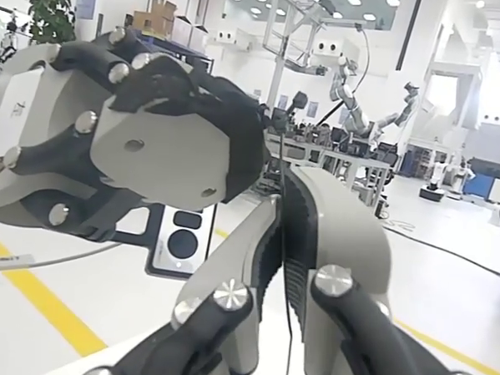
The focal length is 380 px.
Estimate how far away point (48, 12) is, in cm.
469.1
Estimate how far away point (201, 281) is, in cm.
9.0
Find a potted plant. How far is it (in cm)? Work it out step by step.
Pixel: (50, 4)
Edges: (30, 15), (73, 13)
Size in pixels = √((73 - 30)² + (15 - 13)²) = 43 px
Actual size ≈ 52.0 cm
Depth = focal length · actual size / size in pixels = 380 · 52.0 / 43 = 459.5 cm
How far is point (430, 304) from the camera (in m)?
2.71
